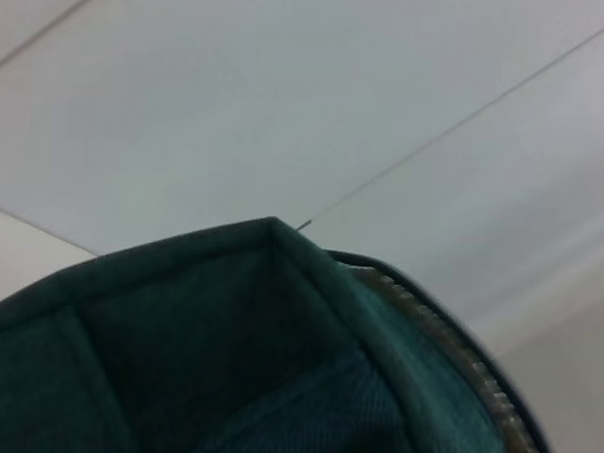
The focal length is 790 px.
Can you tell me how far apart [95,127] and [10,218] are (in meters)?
0.096

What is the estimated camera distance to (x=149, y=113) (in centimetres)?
51.5

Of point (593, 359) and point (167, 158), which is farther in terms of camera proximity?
point (593, 359)

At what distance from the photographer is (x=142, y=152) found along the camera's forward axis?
545 mm

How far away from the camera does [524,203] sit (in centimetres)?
96.3

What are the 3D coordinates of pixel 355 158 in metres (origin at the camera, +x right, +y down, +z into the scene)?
(0.046, -0.059, 0.686)

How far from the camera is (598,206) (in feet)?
3.597

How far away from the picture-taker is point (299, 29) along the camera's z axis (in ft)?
1.690

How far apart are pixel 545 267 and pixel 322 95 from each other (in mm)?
748

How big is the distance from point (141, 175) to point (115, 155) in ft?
0.116

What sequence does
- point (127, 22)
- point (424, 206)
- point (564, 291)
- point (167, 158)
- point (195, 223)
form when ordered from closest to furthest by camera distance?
point (127, 22)
point (167, 158)
point (195, 223)
point (424, 206)
point (564, 291)

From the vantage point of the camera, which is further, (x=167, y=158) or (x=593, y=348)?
(x=593, y=348)

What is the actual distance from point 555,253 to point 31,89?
3.009 ft

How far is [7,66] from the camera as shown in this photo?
0.429m

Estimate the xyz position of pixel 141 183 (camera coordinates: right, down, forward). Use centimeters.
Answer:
(-11.8, -3.2, 57.5)

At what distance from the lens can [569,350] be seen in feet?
5.256

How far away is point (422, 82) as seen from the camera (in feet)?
2.080

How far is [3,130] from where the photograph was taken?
0.467 m

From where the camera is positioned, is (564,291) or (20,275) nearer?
(20,275)

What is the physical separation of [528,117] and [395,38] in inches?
9.93

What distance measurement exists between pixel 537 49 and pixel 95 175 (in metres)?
0.379

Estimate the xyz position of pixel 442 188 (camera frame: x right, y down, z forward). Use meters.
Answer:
(0.144, -0.039, 0.820)

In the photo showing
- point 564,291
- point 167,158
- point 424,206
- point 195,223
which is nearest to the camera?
point 167,158
